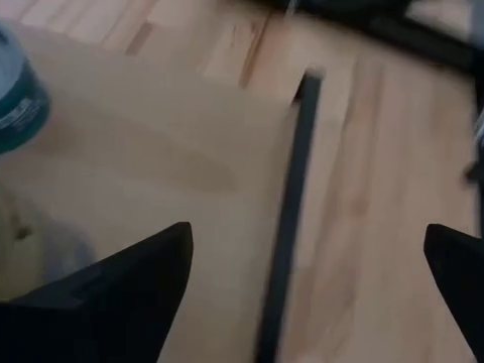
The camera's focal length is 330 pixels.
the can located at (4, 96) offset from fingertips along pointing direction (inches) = 2
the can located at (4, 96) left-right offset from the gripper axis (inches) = left: 6
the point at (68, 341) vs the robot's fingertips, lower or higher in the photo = lower
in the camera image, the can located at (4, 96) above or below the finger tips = above
